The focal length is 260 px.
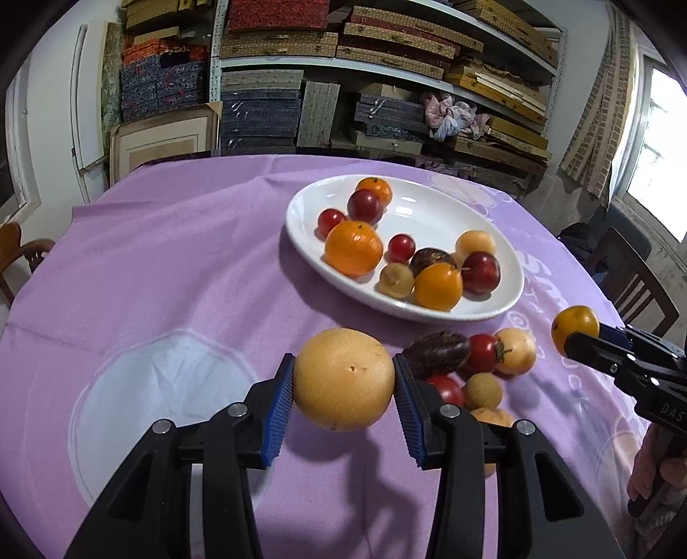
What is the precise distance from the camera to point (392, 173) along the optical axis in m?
0.482

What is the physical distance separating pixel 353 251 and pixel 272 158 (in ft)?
1.299

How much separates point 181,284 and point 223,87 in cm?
125.0

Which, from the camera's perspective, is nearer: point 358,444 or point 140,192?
point 358,444

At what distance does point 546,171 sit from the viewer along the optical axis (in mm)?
1224

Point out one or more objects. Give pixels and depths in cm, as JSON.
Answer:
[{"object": "large yellow pear-like fruit", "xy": [344, 379], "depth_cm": 9.7}, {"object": "white oval plate", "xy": [430, 216], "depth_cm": 33.8}, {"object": "purple cloth", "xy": [172, 265], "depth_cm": 21.8}, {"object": "dark passion fruit", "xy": [435, 354], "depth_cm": 15.3}]

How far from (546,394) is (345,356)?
0.664 ft

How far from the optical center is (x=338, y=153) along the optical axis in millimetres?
1211

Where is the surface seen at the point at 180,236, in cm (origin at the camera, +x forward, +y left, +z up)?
(24.8, 18.2, 6.2)

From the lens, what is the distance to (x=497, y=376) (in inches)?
7.18

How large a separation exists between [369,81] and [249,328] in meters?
1.405

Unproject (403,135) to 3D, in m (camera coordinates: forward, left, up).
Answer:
(1.153, -0.297, 0.797)

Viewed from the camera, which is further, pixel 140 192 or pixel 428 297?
pixel 140 192

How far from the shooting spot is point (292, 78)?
2.998 ft

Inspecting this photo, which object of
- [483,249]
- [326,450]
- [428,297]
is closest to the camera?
[326,450]

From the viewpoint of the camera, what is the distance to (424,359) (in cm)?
15.5

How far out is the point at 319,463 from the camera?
127 mm

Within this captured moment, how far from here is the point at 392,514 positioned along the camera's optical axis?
0.352ft
